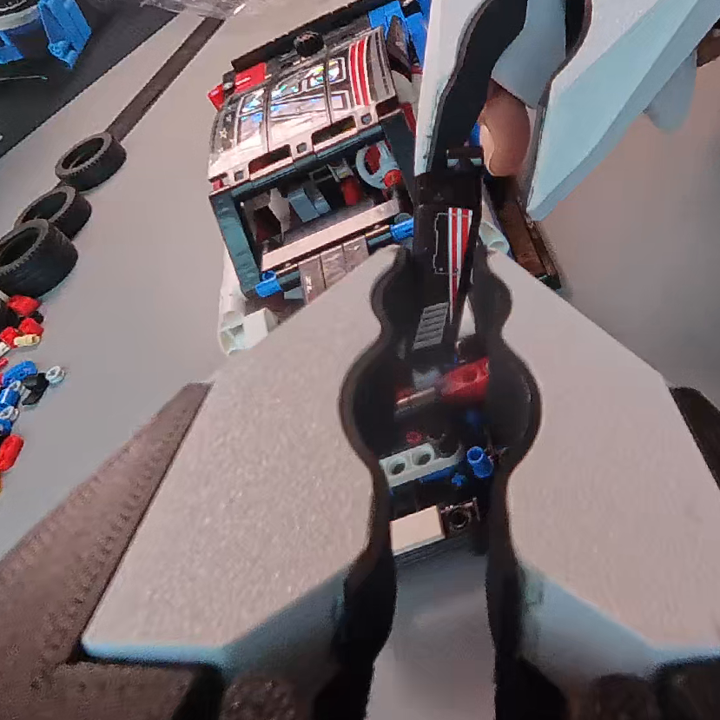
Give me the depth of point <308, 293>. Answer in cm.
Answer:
21.8 cm
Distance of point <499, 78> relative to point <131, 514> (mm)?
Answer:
153 mm
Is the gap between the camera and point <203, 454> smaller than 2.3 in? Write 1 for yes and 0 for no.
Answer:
0
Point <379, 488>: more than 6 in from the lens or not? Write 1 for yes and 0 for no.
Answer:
0
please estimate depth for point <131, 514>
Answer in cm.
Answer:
8.1 cm
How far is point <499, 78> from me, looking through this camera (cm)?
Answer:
18.4 cm
